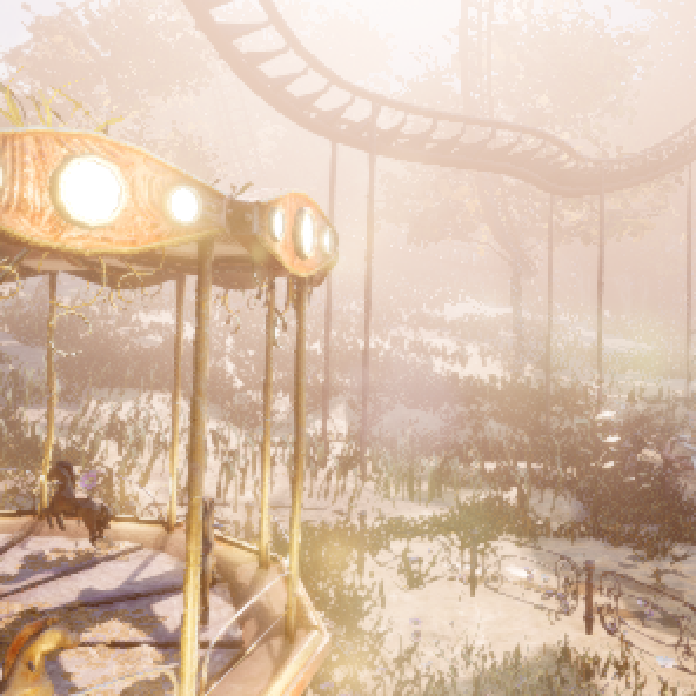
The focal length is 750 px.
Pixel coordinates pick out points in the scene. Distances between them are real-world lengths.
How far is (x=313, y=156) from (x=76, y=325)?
40.2m

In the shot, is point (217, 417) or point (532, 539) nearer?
point (532, 539)

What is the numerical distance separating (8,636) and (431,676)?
180 inches

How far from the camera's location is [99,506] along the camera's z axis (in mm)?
9675

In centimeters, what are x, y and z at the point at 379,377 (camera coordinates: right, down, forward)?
(161, 121, 3530)

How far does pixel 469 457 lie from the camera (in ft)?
72.2

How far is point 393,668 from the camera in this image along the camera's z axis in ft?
32.9

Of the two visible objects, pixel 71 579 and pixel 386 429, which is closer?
pixel 71 579

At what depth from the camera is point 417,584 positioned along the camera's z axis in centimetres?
1225

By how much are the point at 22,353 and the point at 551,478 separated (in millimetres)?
20455

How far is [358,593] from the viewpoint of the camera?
39.7 feet

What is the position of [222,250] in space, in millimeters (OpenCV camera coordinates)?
(-1021, -839, 6294)

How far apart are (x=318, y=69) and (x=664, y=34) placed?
71557 mm

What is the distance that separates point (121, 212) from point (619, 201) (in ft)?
132

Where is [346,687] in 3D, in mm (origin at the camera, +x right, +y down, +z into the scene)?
(35, 4121, 9700)

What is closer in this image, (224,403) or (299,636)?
(299,636)

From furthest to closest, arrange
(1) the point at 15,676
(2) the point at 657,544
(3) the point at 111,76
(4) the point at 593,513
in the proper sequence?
(3) the point at 111,76, (4) the point at 593,513, (2) the point at 657,544, (1) the point at 15,676

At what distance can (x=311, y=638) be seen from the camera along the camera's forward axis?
22.3ft

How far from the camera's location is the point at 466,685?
9.39 meters

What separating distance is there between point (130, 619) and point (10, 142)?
207 inches

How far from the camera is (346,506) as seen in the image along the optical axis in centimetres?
1684

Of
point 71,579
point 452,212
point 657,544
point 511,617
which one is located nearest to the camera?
point 71,579

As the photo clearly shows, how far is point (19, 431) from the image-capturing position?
2067cm
